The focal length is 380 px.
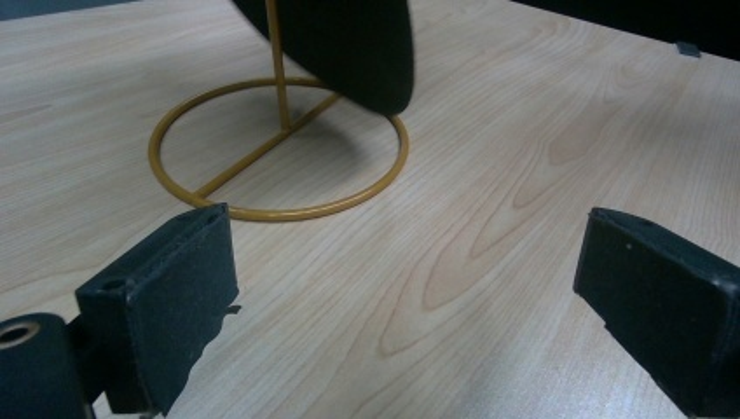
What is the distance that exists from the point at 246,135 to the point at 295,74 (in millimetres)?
101

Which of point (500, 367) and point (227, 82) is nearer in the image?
point (500, 367)

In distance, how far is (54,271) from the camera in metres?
0.160

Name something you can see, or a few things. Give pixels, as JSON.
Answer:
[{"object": "ring", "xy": [280, 212]}]

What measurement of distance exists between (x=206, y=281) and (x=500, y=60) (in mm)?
379

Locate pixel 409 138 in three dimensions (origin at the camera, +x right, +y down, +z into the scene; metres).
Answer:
(0.026, -0.048, 0.256)

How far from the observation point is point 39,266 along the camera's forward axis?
161 millimetres

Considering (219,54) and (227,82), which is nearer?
(227,82)

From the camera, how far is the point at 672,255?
68 millimetres

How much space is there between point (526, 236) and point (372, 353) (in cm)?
10.3

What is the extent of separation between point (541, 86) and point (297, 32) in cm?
23.3

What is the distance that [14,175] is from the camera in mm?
202

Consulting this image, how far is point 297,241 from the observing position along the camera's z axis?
18.1 centimetres

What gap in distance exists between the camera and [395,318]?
154 mm

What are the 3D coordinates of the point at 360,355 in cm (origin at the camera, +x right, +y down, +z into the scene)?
(-0.4, 5.4, 14.1)

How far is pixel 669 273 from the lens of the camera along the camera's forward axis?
6.8 cm

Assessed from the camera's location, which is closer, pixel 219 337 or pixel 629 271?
pixel 629 271

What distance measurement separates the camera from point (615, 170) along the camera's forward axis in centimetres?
24.5
